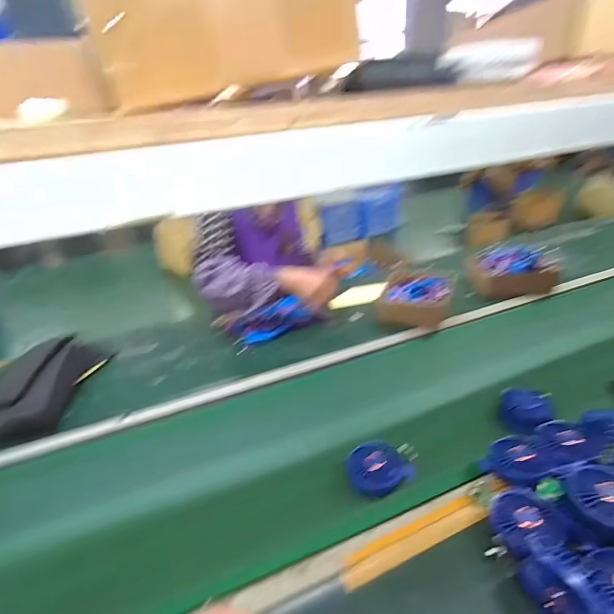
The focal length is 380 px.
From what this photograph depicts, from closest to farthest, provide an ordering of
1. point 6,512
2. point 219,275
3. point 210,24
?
point 210,24 → point 6,512 → point 219,275

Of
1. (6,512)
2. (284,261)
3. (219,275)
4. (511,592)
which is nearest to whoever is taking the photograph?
(511,592)

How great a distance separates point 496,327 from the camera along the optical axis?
3.868 feet

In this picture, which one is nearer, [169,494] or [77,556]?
[77,556]

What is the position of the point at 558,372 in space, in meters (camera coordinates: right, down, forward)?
(0.718, 0.192, 1.030)

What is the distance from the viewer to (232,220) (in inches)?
43.72

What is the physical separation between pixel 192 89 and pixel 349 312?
2.619 feet

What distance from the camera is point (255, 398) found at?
0.72 metres

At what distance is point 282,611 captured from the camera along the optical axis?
1.394 ft

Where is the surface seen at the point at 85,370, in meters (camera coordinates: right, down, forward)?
(-0.530, 0.158, 0.910)

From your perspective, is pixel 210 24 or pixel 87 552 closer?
pixel 210 24

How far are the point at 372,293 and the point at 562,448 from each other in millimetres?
630

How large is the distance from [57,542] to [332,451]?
447 mm

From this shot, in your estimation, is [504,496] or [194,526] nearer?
[504,496]

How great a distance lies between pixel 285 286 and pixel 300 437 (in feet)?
1.43

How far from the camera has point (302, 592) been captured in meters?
0.44

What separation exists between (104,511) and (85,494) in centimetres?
4.1

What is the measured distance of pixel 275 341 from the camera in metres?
1.02

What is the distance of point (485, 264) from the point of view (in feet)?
3.89

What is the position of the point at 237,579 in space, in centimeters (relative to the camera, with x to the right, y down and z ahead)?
(-12.1, 47.5, 60.3)

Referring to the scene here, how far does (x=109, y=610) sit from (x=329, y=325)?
2.497ft

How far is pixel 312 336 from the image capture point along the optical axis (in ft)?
3.46

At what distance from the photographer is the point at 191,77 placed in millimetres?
301
